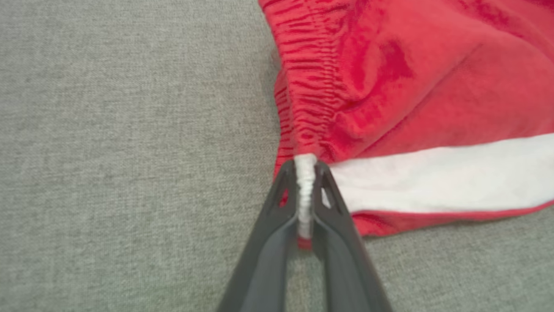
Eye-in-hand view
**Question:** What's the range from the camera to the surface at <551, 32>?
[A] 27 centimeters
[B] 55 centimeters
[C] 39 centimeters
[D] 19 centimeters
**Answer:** D

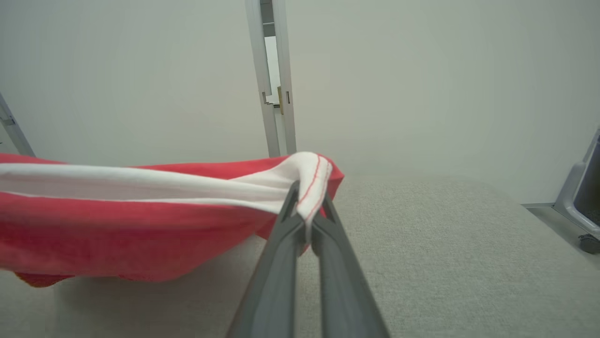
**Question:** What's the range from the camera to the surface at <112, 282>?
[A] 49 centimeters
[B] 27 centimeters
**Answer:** B

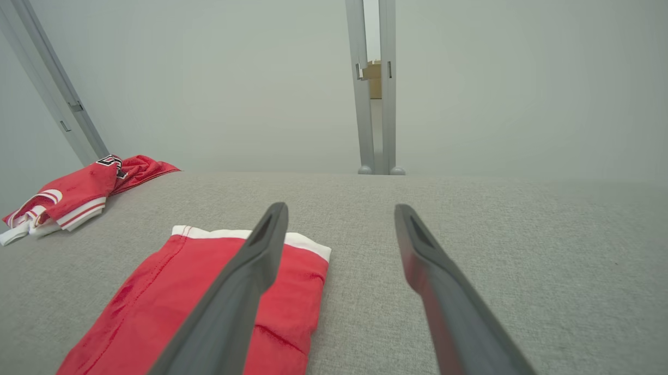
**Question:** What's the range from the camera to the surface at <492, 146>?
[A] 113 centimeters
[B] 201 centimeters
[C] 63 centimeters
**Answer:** C

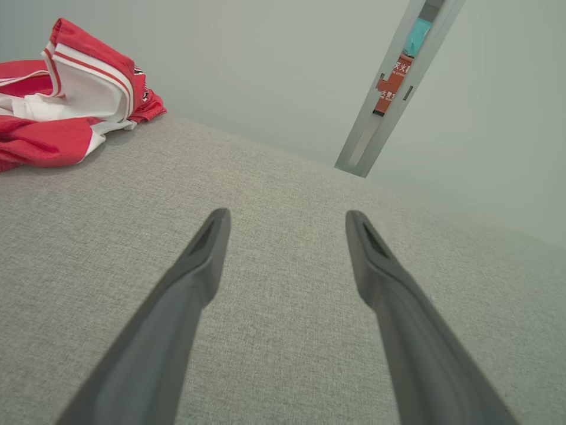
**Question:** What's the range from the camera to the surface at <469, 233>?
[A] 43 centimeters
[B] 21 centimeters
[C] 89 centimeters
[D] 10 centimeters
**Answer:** A

